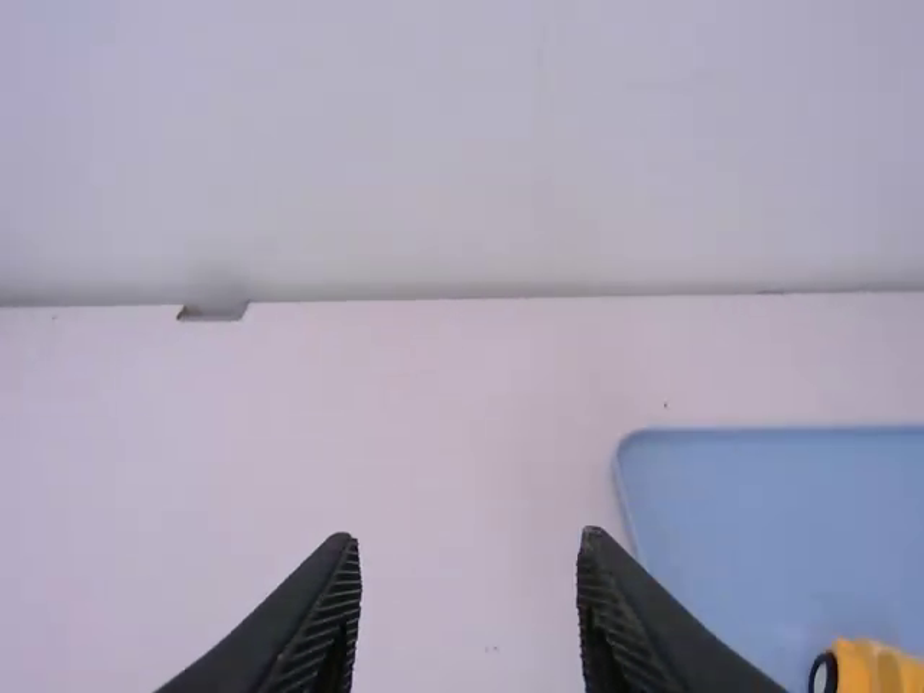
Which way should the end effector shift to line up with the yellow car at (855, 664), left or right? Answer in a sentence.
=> With the gripper as reference, the yellow car at (855, 664) sits to the right.
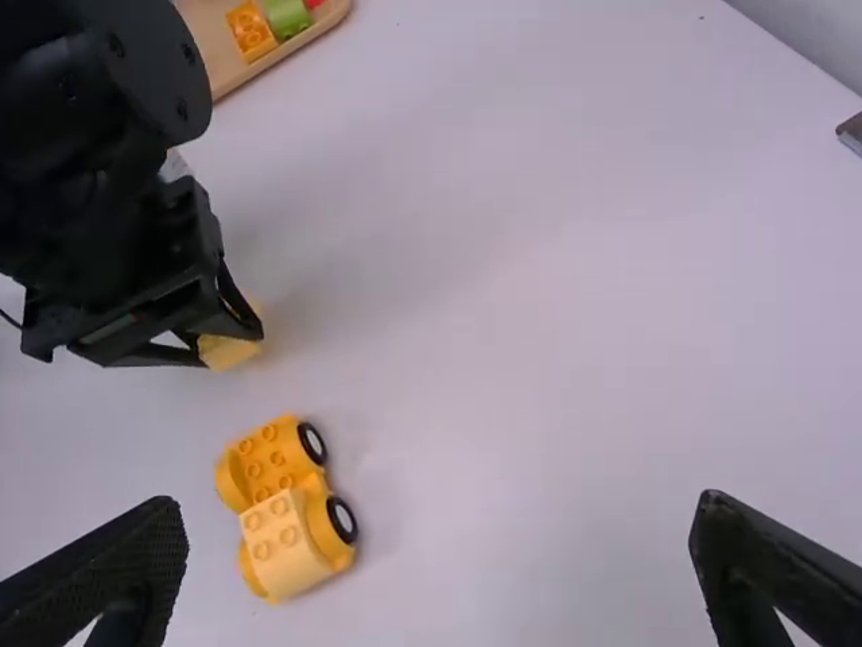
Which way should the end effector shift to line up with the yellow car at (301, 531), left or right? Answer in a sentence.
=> With the gripper as reference, the yellow car at (301, 531) sits to the left.
